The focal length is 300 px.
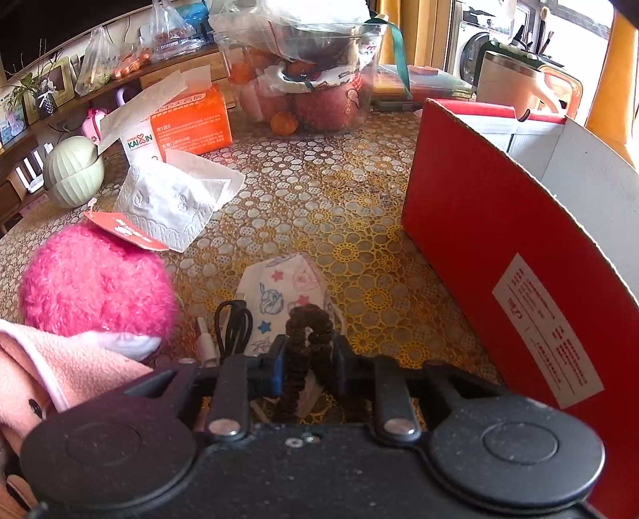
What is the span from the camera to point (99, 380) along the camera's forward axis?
0.335 feet

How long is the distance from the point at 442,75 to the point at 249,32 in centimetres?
36.1

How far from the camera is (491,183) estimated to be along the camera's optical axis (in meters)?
0.12

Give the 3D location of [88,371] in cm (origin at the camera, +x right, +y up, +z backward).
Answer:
(-10.2, -4.5, -10.1)

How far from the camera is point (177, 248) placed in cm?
23.1

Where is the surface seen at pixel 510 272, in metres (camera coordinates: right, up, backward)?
(0.099, 0.000, -0.126)

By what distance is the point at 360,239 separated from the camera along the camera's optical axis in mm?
229

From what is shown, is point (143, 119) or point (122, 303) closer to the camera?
point (122, 303)

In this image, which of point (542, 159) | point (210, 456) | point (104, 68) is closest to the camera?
point (210, 456)

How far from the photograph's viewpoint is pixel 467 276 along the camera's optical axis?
0.17 metres

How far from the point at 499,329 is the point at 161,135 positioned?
364 millimetres

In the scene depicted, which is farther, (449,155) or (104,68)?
(104,68)

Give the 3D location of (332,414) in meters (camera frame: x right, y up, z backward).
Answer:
(0.010, -0.076, -0.147)

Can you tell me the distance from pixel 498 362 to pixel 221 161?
0.33 m

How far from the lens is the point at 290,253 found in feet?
0.73

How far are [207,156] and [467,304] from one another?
317 millimetres

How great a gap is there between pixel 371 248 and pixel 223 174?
0.526ft

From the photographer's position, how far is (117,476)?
0.123 ft

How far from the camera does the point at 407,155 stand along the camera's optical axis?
312mm

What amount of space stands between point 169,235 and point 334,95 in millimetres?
239

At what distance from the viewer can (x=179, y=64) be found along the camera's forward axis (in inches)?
39.74

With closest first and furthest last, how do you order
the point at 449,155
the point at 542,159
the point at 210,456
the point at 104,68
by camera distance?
the point at 210,456 < the point at 449,155 < the point at 542,159 < the point at 104,68

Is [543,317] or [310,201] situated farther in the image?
[310,201]
